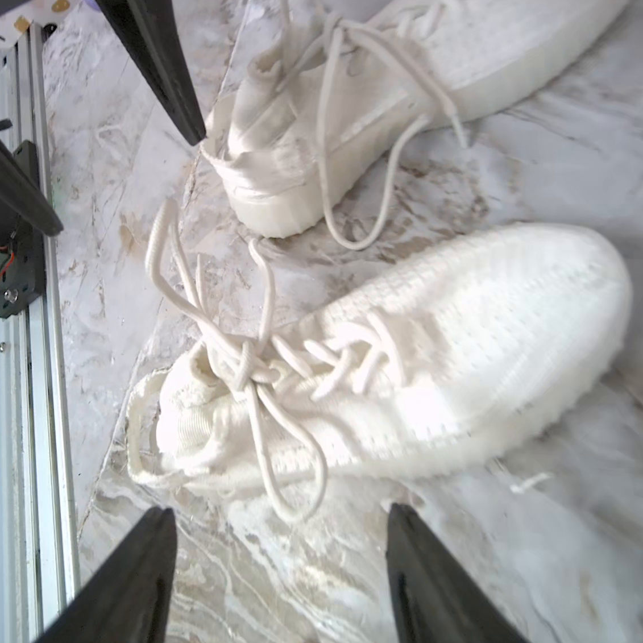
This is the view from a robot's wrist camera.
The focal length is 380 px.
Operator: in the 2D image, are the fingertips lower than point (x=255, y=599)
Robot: No.
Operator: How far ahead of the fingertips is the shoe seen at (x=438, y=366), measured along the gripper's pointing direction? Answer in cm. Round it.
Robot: 7 cm ahead.
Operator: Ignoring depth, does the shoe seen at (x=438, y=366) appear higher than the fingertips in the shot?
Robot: Yes.
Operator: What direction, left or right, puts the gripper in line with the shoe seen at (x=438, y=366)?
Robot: The answer is right.
